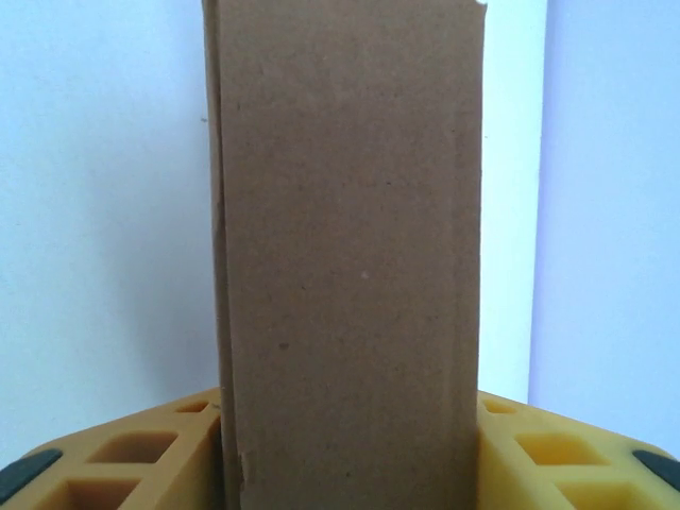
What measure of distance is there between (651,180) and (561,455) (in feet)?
1.18

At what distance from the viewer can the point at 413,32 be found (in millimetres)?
63

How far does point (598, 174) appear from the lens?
0.37 m

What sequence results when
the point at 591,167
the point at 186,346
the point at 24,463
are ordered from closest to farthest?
the point at 24,463, the point at 186,346, the point at 591,167

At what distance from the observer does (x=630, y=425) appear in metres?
0.44

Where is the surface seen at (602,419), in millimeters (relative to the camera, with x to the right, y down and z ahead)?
(293, 185, 461)

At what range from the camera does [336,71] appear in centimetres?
6.3

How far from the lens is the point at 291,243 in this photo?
65 millimetres

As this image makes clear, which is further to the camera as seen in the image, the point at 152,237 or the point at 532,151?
the point at 532,151

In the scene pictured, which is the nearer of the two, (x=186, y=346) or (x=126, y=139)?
(x=126, y=139)

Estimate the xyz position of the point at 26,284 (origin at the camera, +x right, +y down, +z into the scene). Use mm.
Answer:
(-93, 9, 121)

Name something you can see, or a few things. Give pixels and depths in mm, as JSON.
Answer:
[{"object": "paper box", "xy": [345, 213], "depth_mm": 65}]

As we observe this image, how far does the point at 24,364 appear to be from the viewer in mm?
125

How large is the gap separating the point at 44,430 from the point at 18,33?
118 millimetres

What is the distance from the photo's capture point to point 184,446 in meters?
0.07

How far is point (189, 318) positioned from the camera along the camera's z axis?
161 mm

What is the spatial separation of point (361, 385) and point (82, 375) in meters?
0.12

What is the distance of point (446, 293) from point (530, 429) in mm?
28
